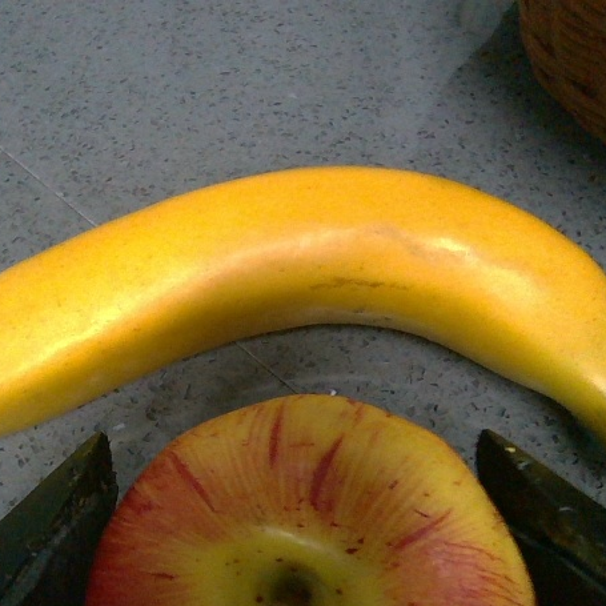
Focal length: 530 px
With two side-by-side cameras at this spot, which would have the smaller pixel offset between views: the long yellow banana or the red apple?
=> The long yellow banana
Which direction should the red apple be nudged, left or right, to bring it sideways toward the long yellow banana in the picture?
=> Right
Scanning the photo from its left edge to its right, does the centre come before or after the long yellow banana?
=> Before
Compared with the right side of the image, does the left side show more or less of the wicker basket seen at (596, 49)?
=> Less
